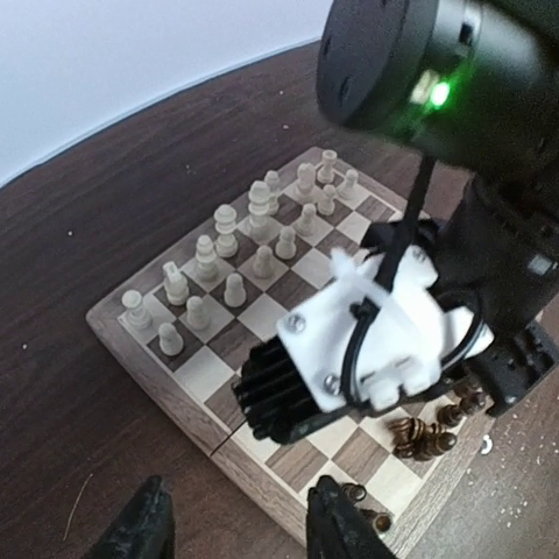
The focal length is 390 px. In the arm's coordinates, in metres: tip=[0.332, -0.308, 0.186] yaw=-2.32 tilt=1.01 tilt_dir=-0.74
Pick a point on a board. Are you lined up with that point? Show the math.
Board: pixel (191, 383)
Going straight down, the gripper lands at: (240, 511)
Offset right in the image ≈ -0.034 m
Offset up in the image ≈ 0.085 m
Image right, in the arm's axes = (cos(yaw), sin(yaw)) = (cos(-2.32), sin(-2.32)) = (-0.681, -0.732)
Image up, in the arm's axes = (-sin(yaw), cos(yaw)) = (0.732, -0.681)
Move = offset right × image right + offset up × image up = -0.034 × (-0.681, -0.732) + 0.085 × (0.732, -0.681) = (0.085, -0.033) m
Target = tip + move = (0.332, -0.308) + (0.085, -0.033) = (0.417, -0.341) m
Distance to move = √(0.085² + (-0.033)²) = 0.091 m
Lined up (within 0.02 m)? 0.091 ≥ 0.02, so no
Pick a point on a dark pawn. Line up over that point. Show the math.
Dark pawn: pixel (433, 445)
Going straight down, the gripper lands at: (240, 511)
Offset right in the image ≈ 0.119 m
Offset up in the image ≈ 0.032 m
Image right, in the arm's axes = (cos(yaw), sin(yaw)) = (cos(-2.32), sin(-2.32)) = (-0.681, -0.732)
Image up, in the arm's axes = (-sin(yaw), cos(yaw)) = (0.732, -0.681)
Move = offset right × image right + offset up × image up = 0.119 × (-0.681, -0.732) + 0.032 × (0.732, -0.681) = (-0.058, -0.109) m
Target = tip + move = (0.332, -0.308) + (-0.058, -0.109) = (0.274, -0.417) m
Distance to move = √((-0.058)² + (-0.109)²) = 0.123 m
Lined up to begin with (within 0.02 m)? 0.123 ≥ 0.02, so no
